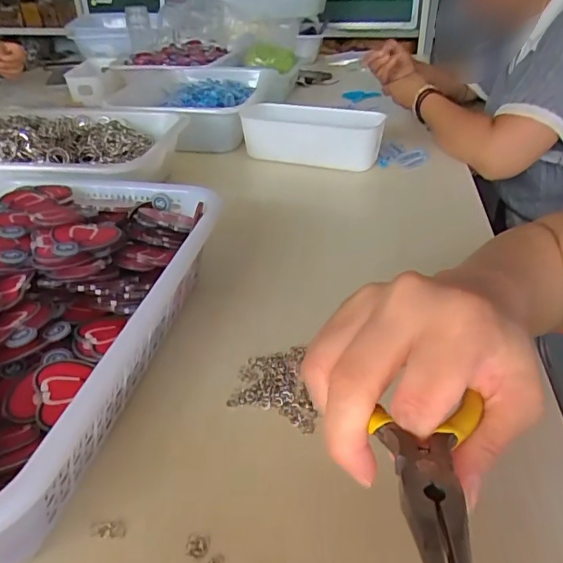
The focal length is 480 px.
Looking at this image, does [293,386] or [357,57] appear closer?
[293,386]

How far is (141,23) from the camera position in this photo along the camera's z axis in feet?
4.645

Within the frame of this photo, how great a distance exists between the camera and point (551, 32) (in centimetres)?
67.8

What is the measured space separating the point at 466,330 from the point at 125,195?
0.389 meters

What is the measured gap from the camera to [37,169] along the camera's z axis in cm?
51.7

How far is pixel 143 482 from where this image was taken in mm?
294

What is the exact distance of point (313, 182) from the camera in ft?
2.294

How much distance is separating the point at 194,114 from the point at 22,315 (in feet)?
1.535

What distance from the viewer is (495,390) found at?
179 millimetres

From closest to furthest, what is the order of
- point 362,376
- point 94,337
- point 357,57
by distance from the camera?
point 362,376
point 94,337
point 357,57

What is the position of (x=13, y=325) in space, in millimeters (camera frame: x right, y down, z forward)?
(-185, 30, 329)

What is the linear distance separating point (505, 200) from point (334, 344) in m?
0.813

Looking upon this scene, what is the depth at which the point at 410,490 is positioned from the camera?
13.3 cm

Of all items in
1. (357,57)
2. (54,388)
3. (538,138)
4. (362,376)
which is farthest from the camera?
(357,57)

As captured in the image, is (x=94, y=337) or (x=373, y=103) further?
(x=373, y=103)

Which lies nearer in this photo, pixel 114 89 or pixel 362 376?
pixel 362 376

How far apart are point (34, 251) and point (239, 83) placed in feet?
2.278

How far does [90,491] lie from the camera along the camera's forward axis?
0.286 m

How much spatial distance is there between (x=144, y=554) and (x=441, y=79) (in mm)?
1087

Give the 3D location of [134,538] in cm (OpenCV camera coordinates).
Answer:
(-8.1, 14.2, 26.2)

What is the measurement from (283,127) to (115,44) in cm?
102.2

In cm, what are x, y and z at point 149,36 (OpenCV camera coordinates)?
(-39.4, -73.0, 142.8)

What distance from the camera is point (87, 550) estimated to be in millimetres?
256
